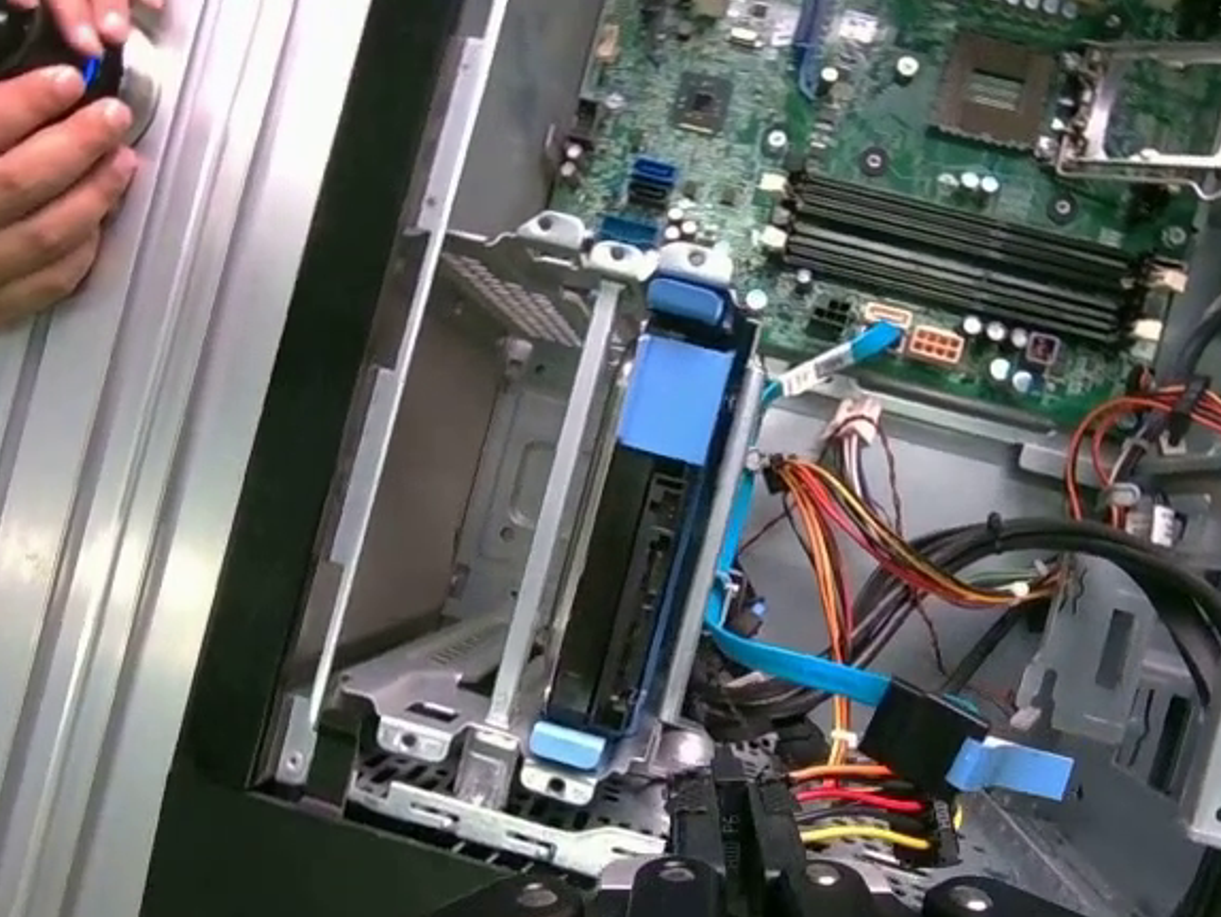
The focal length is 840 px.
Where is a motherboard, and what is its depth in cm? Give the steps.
Pixel: (851, 132)
Opposite edges: (591, 69), (1198, 217)
Size in the image = √((1198 - 591)² + (217 - 69)²) = 625 px
True size ≈ 24.5 cm
Distance from the camera = focal length × true size / size in the image = 840 × 24.5 / 625 = 32.9 cm
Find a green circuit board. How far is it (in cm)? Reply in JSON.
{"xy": [692, 90], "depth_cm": 33.5}
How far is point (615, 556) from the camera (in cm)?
19.9
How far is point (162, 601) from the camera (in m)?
0.36
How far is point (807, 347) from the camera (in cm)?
33.3
